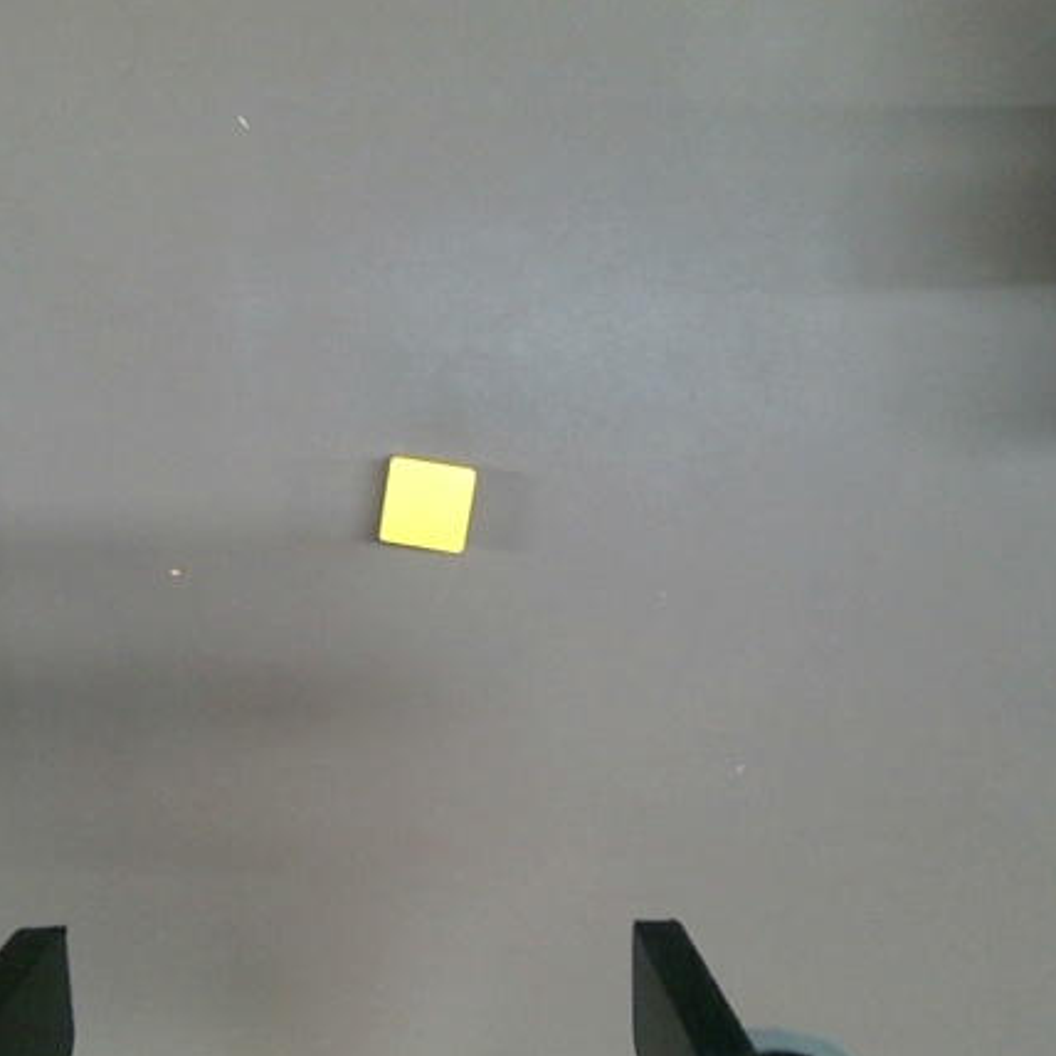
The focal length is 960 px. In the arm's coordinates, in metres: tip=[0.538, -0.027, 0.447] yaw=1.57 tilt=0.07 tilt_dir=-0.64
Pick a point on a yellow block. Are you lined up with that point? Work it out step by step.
Yellow block: pixel (428, 502)
Spot straight below the gripper: (419, 568)
Error right in the picture ≈ 0.007 m
Error up in the picture ≈ 0.045 m
Picture right, in the arm's axes = (cos(yaw), sin(yaw)) = (cos(1.57), sin(1.57)) = (0.001, 1.000)
Picture up, in the arm's axes = (-sin(yaw), cos(yaw)) = (-1.000, 0.001)
Move = error right × picture right + error up × picture up = 0.007 × (0.001, 1.000) + 0.045 × (-1.000, 0.001) = (-0.045, 0.007) m
New position = tip + move = (0.538, -0.027) + (-0.045, 0.007) = (0.493, -0.020) m
Length of the move = √((-0.045)² + 0.007²) = 0.046 m
Lined up (within 0.02 m)? 0.046 ≥ 0.02, so no
